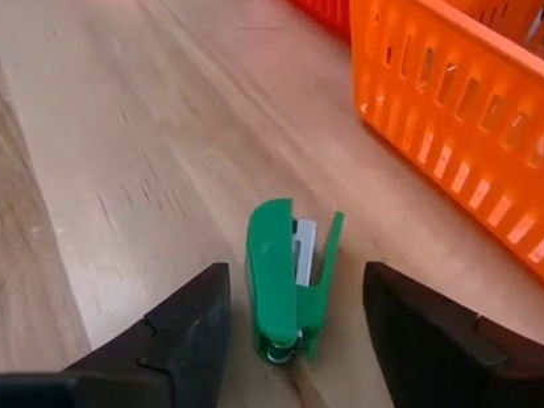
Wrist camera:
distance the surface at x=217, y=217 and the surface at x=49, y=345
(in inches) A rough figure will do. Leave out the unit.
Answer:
2
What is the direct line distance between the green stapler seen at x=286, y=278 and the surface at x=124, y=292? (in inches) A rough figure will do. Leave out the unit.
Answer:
2
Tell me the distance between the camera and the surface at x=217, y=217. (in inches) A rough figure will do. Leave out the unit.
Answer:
5
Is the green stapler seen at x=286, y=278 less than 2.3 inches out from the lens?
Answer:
no
